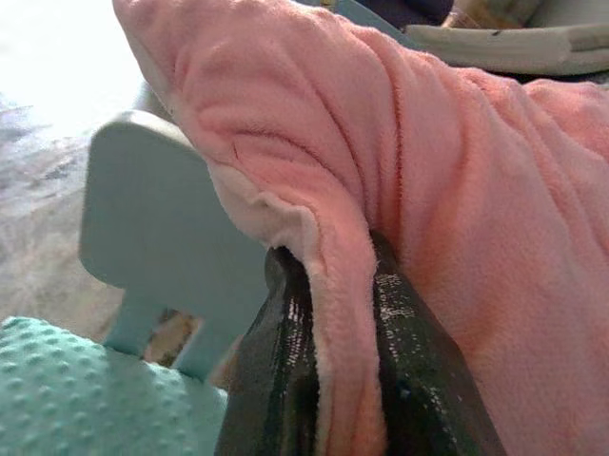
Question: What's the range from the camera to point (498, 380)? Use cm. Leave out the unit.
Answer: 7.9

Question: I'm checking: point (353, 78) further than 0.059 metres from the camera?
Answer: yes

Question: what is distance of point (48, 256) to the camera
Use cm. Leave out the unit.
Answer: 86.2

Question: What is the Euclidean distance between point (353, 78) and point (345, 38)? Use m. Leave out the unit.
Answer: 0.016

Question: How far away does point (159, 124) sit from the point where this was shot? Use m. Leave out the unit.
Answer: 0.318

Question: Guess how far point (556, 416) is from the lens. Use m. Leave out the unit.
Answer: 0.080

